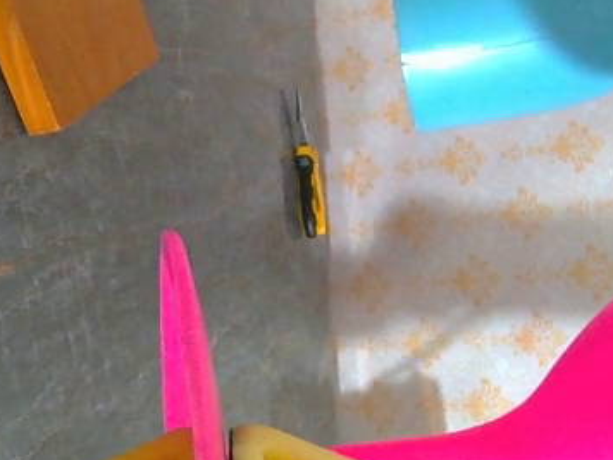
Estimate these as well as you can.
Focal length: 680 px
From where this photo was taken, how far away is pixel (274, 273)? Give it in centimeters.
62.4 centimeters from the camera.
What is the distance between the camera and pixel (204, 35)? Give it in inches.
Its depth is about 20.5 inches.
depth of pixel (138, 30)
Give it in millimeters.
It's 379 millimeters away.
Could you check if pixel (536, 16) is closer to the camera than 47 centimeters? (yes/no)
yes
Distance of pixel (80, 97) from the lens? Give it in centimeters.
Pixel (80, 97) sits about 31.7 centimeters away.
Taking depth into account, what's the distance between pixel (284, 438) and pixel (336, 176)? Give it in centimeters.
Roughly 79.9 centimeters in a straight line.
